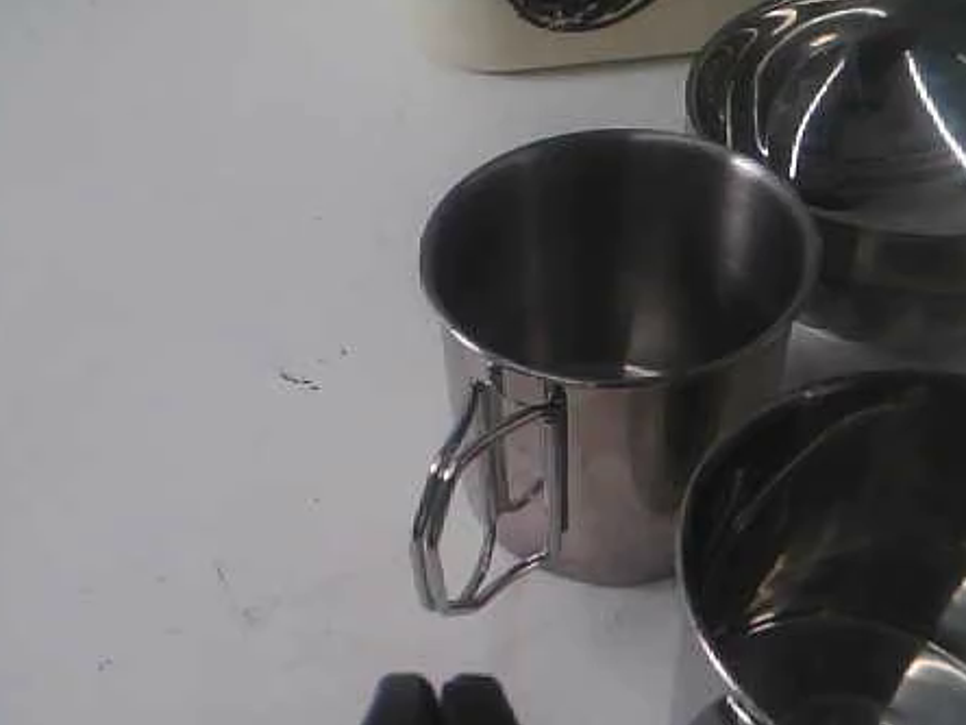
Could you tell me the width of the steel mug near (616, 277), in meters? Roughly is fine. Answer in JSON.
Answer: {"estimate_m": 0.07}
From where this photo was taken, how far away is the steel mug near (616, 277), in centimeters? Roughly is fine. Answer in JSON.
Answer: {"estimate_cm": 28}
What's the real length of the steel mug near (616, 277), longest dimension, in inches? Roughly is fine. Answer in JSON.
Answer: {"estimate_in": 4}
